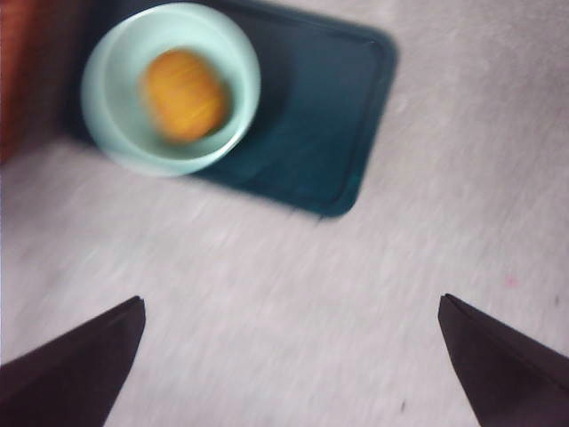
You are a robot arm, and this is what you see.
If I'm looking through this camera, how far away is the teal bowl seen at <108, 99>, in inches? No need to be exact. approx. 12 in
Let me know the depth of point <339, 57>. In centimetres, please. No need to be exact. approx. 34 cm
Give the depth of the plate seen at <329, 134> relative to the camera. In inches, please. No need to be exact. approx. 13 in
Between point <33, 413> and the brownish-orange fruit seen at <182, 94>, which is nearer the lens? point <33, 413>
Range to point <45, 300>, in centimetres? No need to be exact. approx. 36 cm
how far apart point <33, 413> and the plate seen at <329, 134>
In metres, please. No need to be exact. approx. 0.29 m
